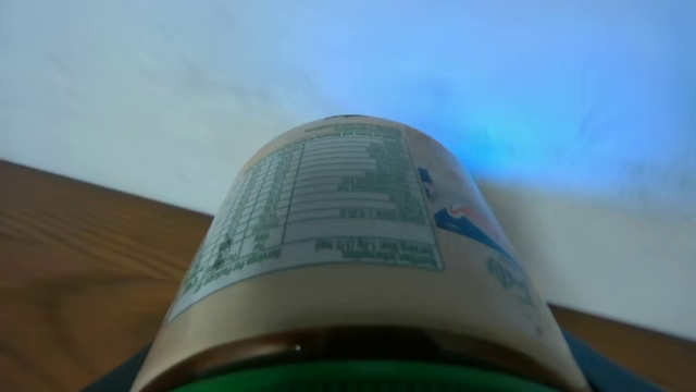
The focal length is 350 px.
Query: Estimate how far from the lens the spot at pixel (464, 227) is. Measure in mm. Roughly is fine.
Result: 65 millimeters
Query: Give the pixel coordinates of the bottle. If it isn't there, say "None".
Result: (348, 228)
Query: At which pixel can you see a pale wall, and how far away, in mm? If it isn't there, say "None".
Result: (218, 75), 178 millimeters
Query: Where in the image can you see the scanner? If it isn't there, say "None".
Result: None
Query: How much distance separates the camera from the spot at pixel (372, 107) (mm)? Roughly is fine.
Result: 168 millimeters
